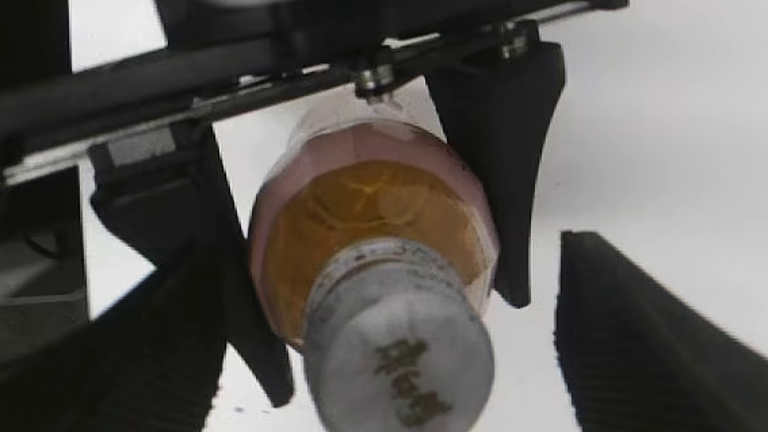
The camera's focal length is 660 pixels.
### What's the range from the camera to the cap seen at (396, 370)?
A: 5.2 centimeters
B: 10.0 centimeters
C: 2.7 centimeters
B

